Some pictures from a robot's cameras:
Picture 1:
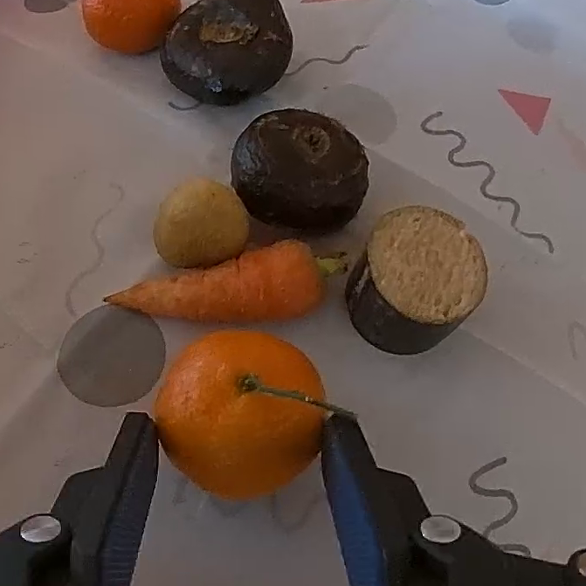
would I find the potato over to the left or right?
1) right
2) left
2
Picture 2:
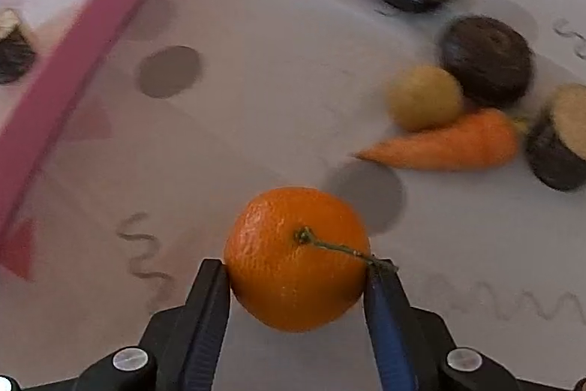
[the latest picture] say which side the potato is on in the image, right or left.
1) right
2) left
1
